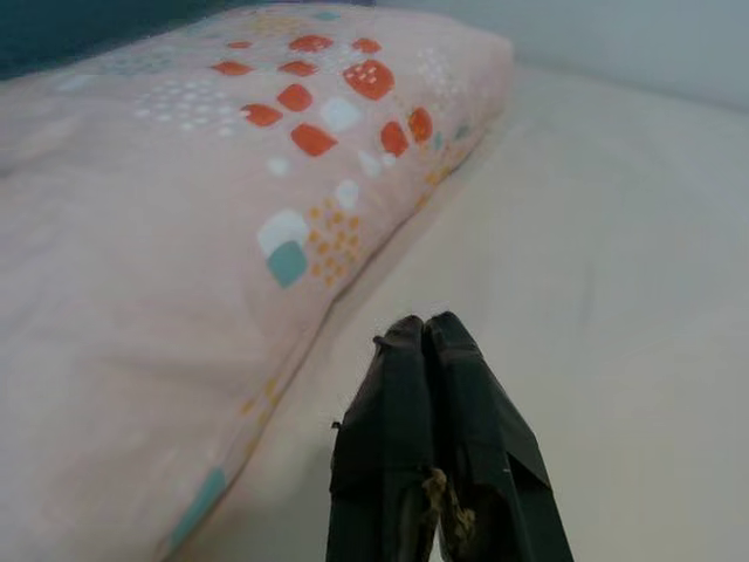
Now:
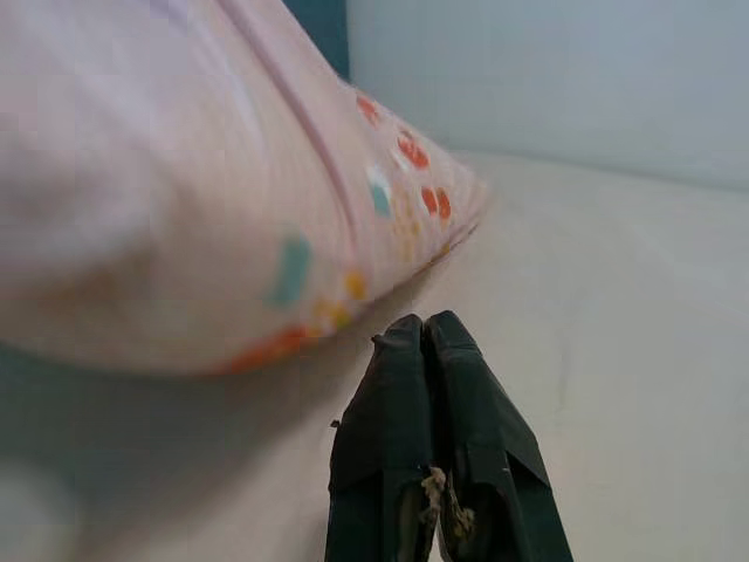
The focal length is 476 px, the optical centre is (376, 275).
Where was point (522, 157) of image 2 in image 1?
[550, 65]
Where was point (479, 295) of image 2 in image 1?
[496, 210]
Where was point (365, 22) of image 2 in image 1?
out of view
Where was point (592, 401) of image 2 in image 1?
[609, 323]
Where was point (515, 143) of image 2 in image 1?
[544, 49]
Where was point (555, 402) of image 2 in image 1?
[570, 322]
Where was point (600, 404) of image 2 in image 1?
[617, 327]
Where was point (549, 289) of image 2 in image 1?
[571, 208]
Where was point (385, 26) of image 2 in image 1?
out of view
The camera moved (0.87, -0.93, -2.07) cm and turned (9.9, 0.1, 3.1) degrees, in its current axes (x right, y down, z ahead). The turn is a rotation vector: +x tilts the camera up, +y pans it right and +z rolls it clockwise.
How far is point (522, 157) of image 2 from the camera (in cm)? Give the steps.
Same point in image 1: (550, 65)
Lens distortion: small
Without the rotation = (550, 65) rotated by (-9.9, -0.1, -3.1) degrees = (530, 149)
Parallax in x = 530 - 522 = 8 px, too small to triangulate
Depth ≈ 84.4 cm
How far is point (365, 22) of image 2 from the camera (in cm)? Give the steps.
Same point in image 1: out of view, so can't triangulate
Depth ≈ 87.4 cm
